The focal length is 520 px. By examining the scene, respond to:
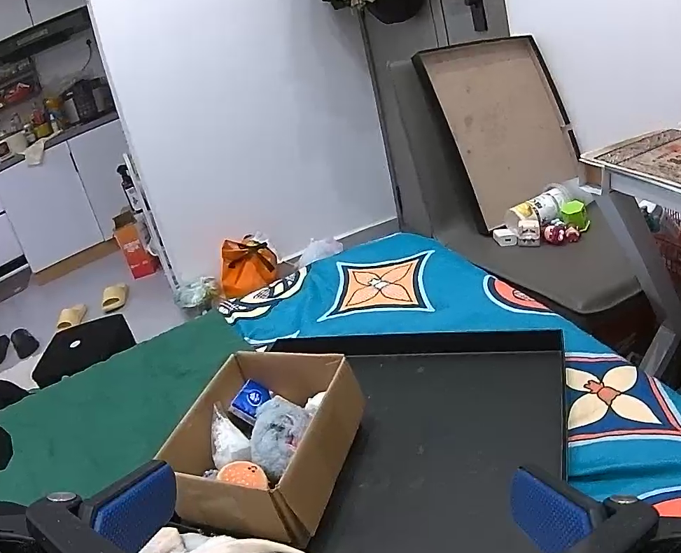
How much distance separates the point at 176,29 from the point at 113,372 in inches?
48.94

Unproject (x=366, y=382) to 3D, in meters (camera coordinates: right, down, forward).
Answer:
(0.034, 0.140, 0.682)

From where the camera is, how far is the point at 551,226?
97.6 centimetres

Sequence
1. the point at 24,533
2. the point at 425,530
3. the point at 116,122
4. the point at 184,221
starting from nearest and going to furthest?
the point at 24,533, the point at 425,530, the point at 184,221, the point at 116,122

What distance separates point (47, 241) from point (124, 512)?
10.091 ft

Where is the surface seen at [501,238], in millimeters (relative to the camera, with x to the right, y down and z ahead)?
(323, -82, 1019)

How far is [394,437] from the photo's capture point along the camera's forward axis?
58.3 cm

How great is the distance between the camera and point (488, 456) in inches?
20.60

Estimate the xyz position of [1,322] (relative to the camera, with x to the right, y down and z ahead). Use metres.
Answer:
(-1.860, 0.196, 2.428)

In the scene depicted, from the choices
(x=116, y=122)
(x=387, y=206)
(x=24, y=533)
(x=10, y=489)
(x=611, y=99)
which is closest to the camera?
(x=24, y=533)

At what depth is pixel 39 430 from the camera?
2.466 feet

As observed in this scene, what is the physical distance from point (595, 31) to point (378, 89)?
1.079 m

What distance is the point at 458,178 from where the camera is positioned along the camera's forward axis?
3.552 feet

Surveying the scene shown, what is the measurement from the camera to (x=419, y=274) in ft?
2.945

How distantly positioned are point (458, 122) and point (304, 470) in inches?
33.66

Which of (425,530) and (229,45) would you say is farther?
(229,45)

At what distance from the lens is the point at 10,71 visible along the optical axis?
2.571m

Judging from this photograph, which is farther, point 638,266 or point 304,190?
point 304,190

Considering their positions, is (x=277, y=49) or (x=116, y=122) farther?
(x=116, y=122)

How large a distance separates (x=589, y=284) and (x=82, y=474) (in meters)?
0.851

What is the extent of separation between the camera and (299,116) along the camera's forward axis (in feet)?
6.134

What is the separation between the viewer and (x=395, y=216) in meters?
2.197

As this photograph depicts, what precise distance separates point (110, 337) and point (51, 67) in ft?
7.335
